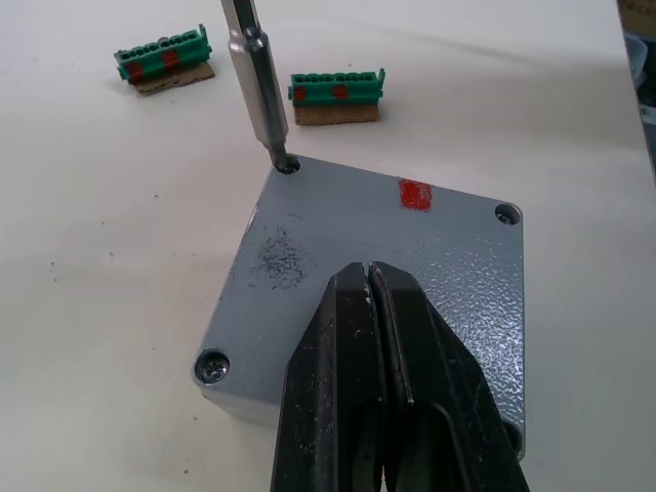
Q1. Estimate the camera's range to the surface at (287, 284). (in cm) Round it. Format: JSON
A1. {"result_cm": 10}

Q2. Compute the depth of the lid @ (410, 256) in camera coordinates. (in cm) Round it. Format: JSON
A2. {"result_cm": 11}

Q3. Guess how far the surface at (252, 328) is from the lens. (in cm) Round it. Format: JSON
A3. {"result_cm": 10}

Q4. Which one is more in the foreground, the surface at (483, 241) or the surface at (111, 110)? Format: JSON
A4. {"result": "surface at (483, 241)"}

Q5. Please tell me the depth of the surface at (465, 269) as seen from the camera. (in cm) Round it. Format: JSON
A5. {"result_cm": 11}

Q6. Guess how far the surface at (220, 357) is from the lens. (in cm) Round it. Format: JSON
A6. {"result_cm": 10}

